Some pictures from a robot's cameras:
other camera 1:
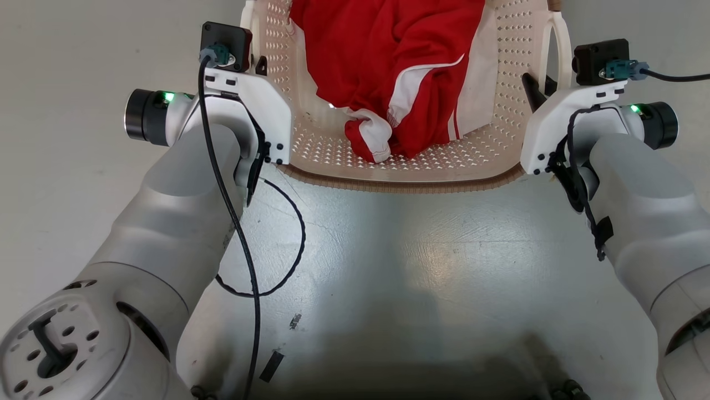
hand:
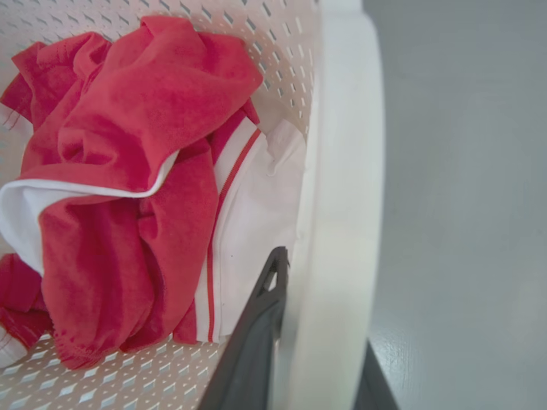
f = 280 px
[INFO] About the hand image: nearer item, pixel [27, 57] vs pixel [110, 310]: pixel [110, 310]
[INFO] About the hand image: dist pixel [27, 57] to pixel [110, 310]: 6.8 in
